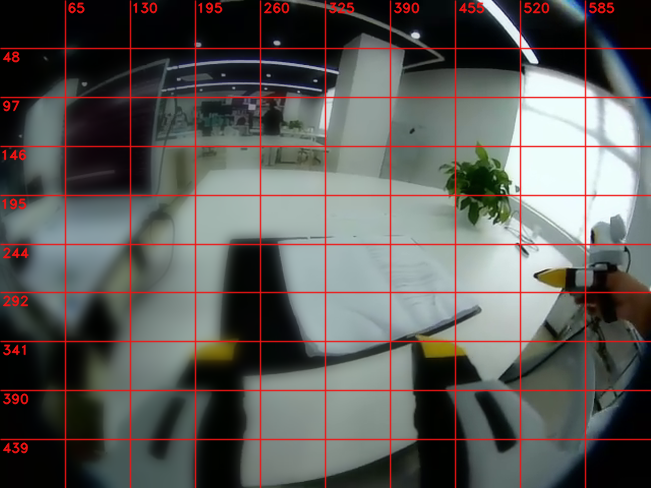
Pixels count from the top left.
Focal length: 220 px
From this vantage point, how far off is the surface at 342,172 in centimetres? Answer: 291.9
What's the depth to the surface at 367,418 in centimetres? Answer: 18.7
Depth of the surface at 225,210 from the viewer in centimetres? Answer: 58.3
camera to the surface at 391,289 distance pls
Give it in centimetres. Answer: 38.4
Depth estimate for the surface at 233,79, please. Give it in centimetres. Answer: 452.0
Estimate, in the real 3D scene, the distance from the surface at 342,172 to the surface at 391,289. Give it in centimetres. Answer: 276.6
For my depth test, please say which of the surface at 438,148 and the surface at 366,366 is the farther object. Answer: surface at 438,148
